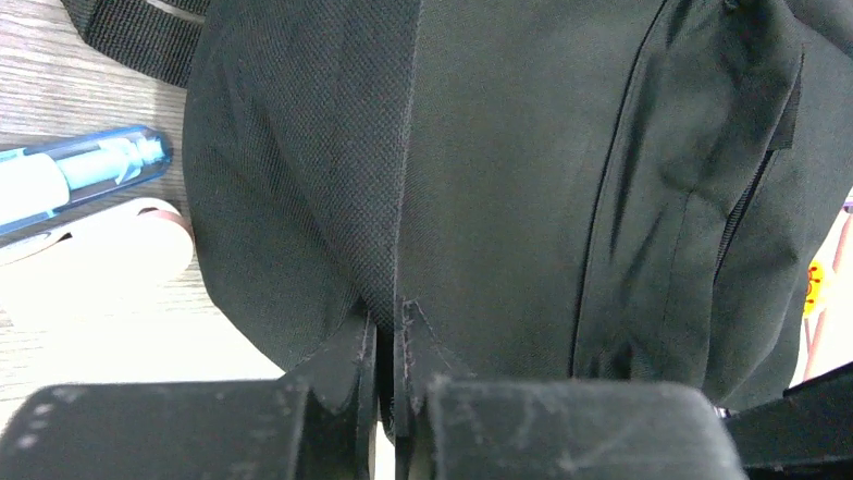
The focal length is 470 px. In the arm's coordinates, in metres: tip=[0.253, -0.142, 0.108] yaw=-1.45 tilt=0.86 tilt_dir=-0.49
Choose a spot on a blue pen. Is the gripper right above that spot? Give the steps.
Blue pen: at (50, 180)
Spot straight below the gripper: (274, 251)
Error right in the picture ≈ -0.084 m
Error up in the picture ≈ 0.037 m
Picture right, in the arm's axes = (cos(yaw), sin(yaw)) = (cos(-1.45), sin(-1.45)) = (0.121, -0.993)
Picture up, in the arm's axes = (-sin(yaw), cos(yaw)) = (0.993, 0.121)
Move = error right × picture right + error up × picture up = -0.084 × (0.121, -0.993) + 0.037 × (0.993, 0.121) = (0.027, 0.088) m
Target = tip + move = (0.253, -0.142) + (0.027, 0.088) = (0.280, -0.054) m
Distance to move = √(0.027² + 0.088²) = 0.092 m
Lined up (within 0.02 m)? 0.092 ≥ 0.02, so no
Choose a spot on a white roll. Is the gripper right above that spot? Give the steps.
White roll: at (94, 262)
Spot straight below the gripper: (274, 251)
Error right in the picture ≈ -0.074 m
Error up in the picture ≈ 0.010 m, after correcting for the viewing angle (in raw pixels, the point is below the landing spot)
Picture right, in the arm's axes = (cos(yaw), sin(yaw)) = (cos(-1.45), sin(-1.45)) = (0.121, -0.993)
Picture up, in the arm's axes = (-sin(yaw), cos(yaw)) = (0.993, 0.121)
Move = error right × picture right + error up × picture up = -0.074 × (0.121, -0.993) + 0.010 × (0.993, 0.121) = (0.001, 0.075) m
Target = tip + move = (0.253, -0.142) + (0.001, 0.075) = (0.254, -0.067) m
Distance to move = √(0.001² + 0.075²) = 0.075 m
Lined up (within 0.02 m)? 0.075 ≥ 0.02, so no
